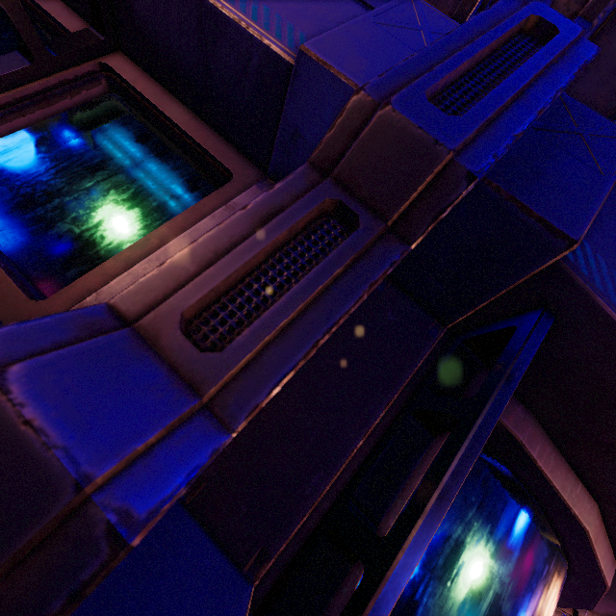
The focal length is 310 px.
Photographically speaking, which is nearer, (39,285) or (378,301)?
(378,301)

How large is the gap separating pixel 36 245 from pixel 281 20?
1630 mm

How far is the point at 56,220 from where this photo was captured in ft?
5.40

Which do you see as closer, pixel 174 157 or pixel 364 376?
pixel 364 376

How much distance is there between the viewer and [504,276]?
1.14 meters

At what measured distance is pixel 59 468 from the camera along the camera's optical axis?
0.41 metres

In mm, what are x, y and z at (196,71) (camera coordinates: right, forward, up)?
(-603, 1671, 1282)

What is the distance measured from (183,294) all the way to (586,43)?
66.8 inches

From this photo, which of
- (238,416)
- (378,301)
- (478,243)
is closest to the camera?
(238,416)

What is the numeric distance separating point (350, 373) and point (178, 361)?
783 millimetres

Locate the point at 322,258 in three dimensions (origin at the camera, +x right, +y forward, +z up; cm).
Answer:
(4, 85, 14)

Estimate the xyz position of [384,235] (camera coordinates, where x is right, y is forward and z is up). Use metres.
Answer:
(0.21, 0.86, 0.20)

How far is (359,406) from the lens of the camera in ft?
3.98

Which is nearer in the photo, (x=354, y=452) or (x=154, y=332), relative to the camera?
(x=154, y=332)

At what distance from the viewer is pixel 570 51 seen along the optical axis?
1110 millimetres

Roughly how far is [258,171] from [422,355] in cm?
132

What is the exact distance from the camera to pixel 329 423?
1172mm

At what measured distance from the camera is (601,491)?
1600mm

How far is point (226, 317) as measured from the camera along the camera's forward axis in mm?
749

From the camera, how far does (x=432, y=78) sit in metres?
0.88

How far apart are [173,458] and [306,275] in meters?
0.46

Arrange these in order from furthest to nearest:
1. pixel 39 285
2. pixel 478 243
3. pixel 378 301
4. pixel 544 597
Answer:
pixel 544 597, pixel 39 285, pixel 378 301, pixel 478 243

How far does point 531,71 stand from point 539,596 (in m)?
2.64
